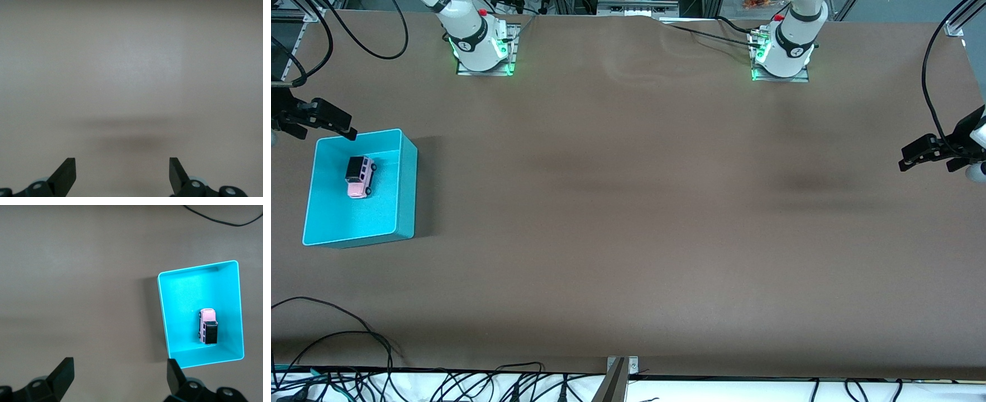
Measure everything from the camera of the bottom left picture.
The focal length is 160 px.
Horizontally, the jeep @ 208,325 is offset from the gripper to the right.
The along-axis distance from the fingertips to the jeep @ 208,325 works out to 34.9 cm.
